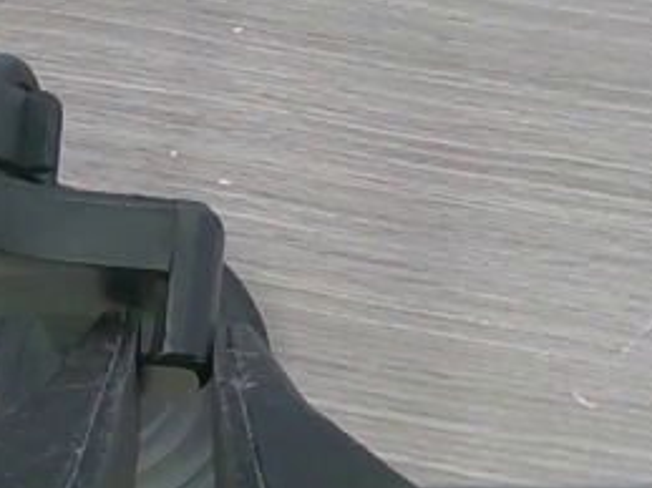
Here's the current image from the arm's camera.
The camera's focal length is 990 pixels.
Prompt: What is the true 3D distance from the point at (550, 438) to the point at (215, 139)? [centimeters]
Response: 15.5 cm

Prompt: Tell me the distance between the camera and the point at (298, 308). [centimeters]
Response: 34.4 cm

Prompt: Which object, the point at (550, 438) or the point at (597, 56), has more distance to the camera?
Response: the point at (597, 56)

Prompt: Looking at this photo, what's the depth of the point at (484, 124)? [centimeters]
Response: 37.7 cm

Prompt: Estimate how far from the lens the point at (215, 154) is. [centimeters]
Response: 35.9 cm

